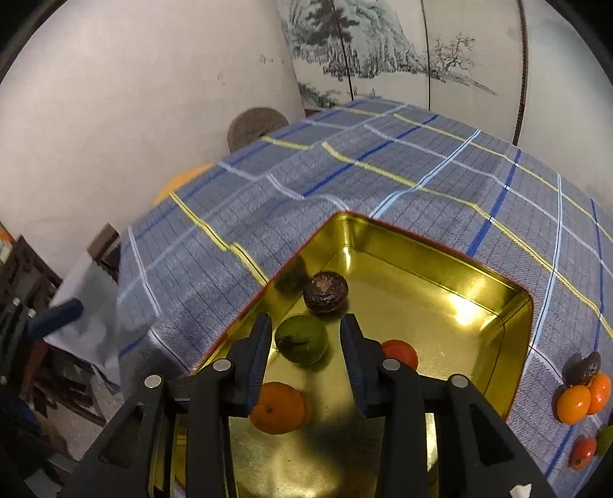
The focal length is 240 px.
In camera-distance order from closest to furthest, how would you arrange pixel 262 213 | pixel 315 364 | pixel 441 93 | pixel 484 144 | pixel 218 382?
pixel 218 382 → pixel 315 364 → pixel 262 213 → pixel 484 144 → pixel 441 93

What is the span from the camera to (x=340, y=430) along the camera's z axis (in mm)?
131

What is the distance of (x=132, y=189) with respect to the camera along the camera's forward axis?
3.828 ft

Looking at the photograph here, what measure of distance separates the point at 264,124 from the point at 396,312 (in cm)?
161.0

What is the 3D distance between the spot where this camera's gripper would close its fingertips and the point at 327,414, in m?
0.075

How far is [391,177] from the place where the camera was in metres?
0.284

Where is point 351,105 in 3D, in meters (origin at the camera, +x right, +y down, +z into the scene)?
(0.121, -0.397, 0.503)

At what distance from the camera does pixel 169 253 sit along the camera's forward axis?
0.914 feet

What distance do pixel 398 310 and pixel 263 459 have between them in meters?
0.158

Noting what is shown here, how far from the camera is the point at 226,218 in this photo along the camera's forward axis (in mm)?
284

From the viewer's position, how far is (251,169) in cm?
37.1

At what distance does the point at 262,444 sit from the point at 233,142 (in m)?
1.603

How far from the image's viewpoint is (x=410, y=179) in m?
0.276

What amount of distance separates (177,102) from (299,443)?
161.0cm

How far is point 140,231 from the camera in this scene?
341 millimetres

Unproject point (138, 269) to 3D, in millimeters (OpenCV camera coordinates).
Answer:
(-238, 14, 277)

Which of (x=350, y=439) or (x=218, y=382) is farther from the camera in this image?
(x=350, y=439)

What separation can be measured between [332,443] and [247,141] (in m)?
1.640

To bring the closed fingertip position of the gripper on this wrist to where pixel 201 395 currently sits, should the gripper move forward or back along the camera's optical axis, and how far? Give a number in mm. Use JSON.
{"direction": "back", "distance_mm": 70}

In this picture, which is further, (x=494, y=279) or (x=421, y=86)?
(x=421, y=86)

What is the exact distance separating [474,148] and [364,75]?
1021mm

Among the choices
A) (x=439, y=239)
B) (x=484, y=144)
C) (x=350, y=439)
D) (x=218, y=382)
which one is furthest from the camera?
(x=484, y=144)

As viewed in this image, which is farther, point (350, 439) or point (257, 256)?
point (257, 256)

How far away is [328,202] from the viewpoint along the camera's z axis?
0.241 m

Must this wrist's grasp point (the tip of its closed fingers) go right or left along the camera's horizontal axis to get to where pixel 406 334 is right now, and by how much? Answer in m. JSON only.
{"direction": "right", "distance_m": 0.077}

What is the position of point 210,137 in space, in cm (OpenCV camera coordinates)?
(-62.1, -80.9, 131.3)

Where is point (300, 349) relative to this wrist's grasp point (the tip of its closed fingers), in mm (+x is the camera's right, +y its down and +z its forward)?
(-4, 23, 19)
